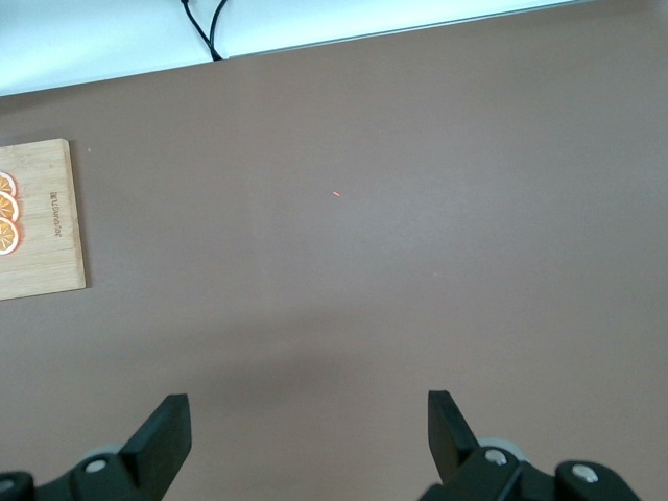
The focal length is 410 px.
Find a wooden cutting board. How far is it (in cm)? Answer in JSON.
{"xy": [45, 265], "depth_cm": 62.5}
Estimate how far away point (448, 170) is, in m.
0.619
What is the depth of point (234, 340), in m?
0.625
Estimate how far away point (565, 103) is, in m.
0.614
